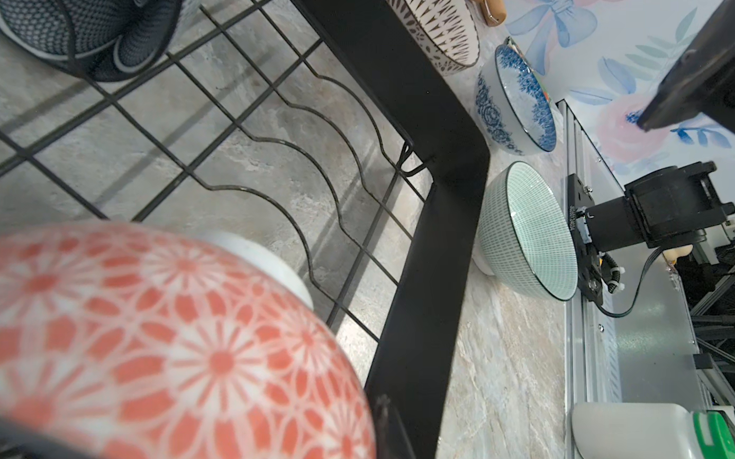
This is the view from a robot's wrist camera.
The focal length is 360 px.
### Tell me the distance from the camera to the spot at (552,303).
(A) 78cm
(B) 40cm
B

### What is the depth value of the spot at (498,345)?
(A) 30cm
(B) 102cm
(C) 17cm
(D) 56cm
A

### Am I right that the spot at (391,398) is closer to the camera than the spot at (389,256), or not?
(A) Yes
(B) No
A

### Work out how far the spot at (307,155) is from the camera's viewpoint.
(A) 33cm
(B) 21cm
B

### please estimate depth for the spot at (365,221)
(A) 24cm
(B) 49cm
A

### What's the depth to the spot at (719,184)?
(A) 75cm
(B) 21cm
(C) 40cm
C

